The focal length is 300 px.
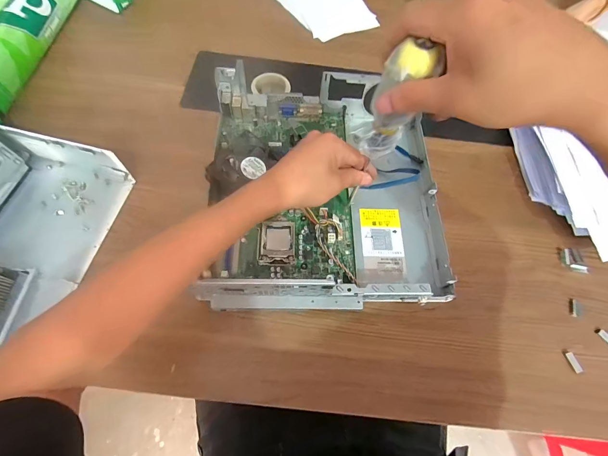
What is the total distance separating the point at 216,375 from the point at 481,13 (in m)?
0.403

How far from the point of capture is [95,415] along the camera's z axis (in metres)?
0.893

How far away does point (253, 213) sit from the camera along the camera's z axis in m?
0.283

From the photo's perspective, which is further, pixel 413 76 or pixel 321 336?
pixel 321 336

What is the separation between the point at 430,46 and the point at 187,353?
385mm

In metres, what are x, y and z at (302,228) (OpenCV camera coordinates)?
(-0.002, 0.001, 0.423)

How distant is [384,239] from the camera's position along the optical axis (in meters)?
0.435

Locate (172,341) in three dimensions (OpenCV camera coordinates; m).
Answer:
(-0.155, 0.135, 0.360)

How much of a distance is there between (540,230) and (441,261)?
0.552 ft

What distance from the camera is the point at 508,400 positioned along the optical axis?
363 mm

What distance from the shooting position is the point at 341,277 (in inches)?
15.81

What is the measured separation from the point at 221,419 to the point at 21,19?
71.7 cm

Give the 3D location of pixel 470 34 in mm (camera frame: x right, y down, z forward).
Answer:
(97, -113, 177)

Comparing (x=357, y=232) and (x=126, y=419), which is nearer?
(x=357, y=232)

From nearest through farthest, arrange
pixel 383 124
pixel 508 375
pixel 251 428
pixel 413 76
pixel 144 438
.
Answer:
pixel 413 76 < pixel 383 124 < pixel 508 375 < pixel 251 428 < pixel 144 438

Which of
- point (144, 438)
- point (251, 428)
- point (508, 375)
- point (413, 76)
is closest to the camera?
point (413, 76)

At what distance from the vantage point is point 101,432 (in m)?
0.889

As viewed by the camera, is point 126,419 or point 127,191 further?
point 126,419

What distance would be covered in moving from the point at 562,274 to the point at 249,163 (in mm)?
471

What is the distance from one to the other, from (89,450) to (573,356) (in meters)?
1.165

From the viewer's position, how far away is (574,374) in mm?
378

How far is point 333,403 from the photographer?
34.7 centimetres

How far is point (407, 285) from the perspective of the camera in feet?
1.218
